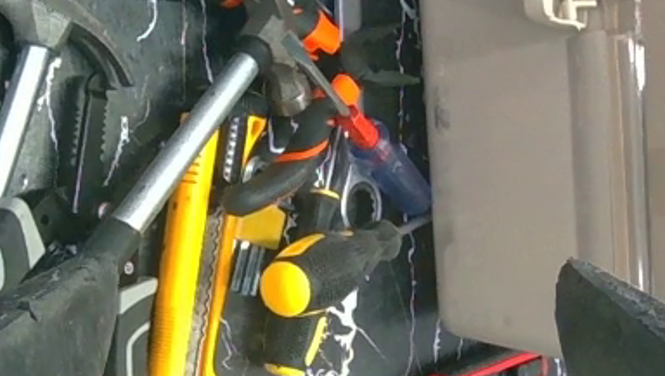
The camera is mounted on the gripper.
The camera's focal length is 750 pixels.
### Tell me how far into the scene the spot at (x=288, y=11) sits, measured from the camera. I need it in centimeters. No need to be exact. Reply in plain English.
The spot at (x=288, y=11) lies at roughly 31 cm from the camera.

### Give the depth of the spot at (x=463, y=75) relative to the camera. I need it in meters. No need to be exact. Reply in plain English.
From the lens, the spot at (x=463, y=75) is about 0.39 m away.

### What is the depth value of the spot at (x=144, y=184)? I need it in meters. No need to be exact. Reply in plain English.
In camera coordinates, the spot at (x=144, y=184) has a depth of 0.26 m.

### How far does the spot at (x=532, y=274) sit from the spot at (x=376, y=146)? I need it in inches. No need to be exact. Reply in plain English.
The Euclidean distance from the spot at (x=376, y=146) to the spot at (x=532, y=274) measures 4 in.

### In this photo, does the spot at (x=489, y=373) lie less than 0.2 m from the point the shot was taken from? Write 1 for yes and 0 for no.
0

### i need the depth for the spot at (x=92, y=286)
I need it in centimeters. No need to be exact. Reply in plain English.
From the viewpoint of this photo, the spot at (x=92, y=286) is 14 cm away.

